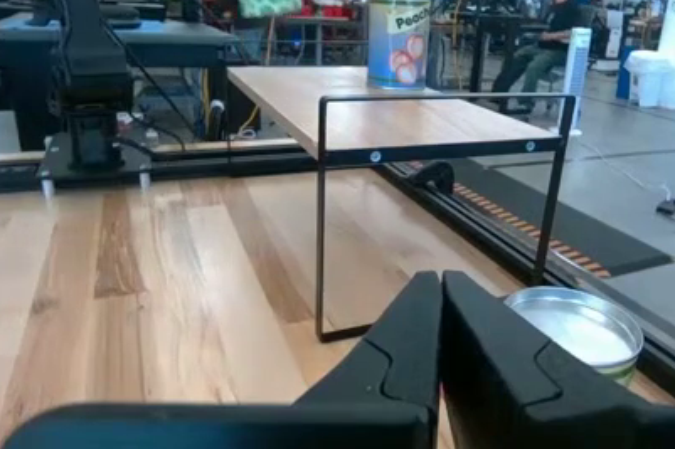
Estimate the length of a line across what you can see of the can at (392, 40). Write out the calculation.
Actual size ≈ 6.3 cm
Opposite edges: (367, 40), (426, 42)
Size in pixels = sqrt((426 - 367)^2 + (42 - 40)^2) = 59 px
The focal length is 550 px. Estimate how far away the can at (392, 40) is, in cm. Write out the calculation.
Distance from the camera = focal length * actual size / size in pixels = 550 * 6.3 / 59 = 58.7 cm
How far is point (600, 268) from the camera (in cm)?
240.3
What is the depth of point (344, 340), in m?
0.405
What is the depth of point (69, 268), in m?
0.480
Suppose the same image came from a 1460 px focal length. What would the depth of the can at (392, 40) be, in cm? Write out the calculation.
Distance from the camera = focal length * actual size / size in pixels = 1460 * 6.3 / 59 = 155.9 cm
